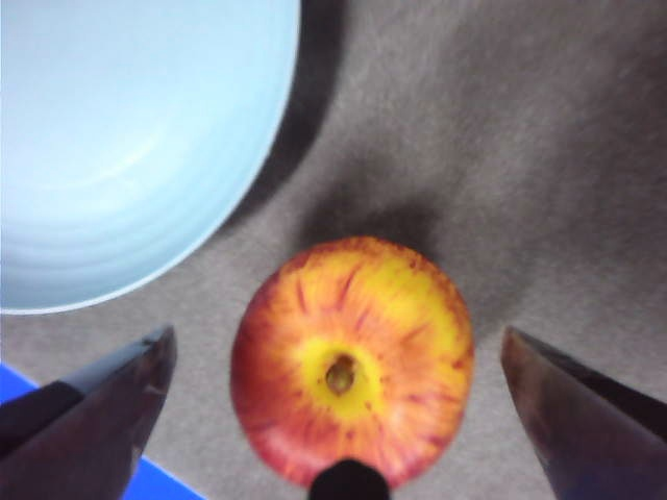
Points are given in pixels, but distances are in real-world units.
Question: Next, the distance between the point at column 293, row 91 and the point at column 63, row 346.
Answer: 13.9 centimeters

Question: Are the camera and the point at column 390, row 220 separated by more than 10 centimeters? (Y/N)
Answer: Y

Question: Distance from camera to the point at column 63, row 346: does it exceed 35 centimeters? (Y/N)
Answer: N

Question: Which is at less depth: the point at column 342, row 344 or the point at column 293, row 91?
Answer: the point at column 342, row 344

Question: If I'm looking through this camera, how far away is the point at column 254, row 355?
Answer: 12.1 centimeters

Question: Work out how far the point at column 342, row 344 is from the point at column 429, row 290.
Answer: 2.6 centimeters

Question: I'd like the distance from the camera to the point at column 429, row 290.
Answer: 11.9 centimeters

